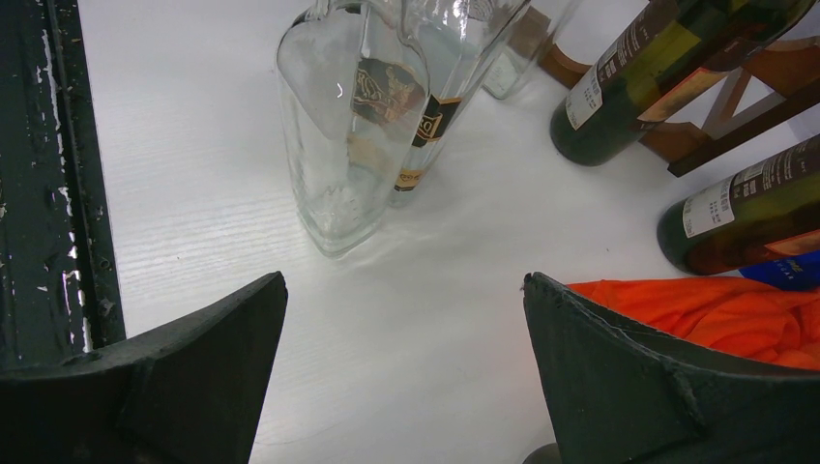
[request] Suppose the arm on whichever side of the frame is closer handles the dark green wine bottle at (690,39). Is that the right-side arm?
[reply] yes
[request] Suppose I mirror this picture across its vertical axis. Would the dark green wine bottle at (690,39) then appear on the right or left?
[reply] left
